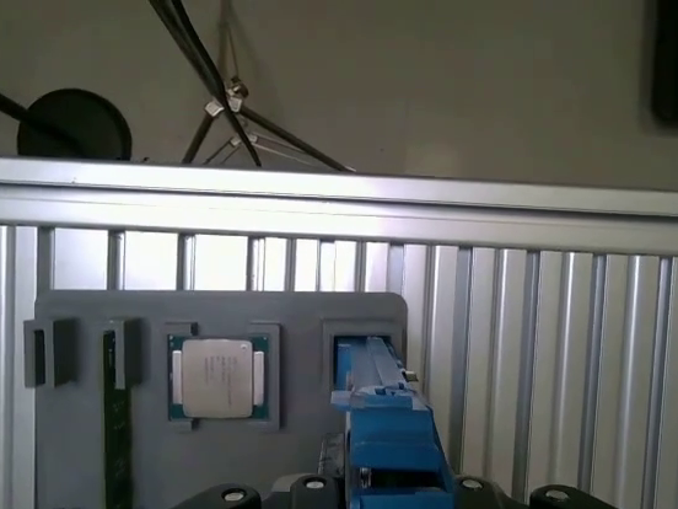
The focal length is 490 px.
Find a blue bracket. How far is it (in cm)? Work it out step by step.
Location: (401, 480)
Edges: (347, 462), (441, 449)
Size in the image = sqrt((441 - 347)^2 + (462 - 449)^2) = 95 px
Physical size ≈ 2.3 cm
Distance from the camera = focal length * physical size / size in the image = 490 * 2.3 / 95 = 11.9 cm
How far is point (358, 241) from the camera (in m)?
0.285
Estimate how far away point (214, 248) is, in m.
0.280
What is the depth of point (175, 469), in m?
0.268
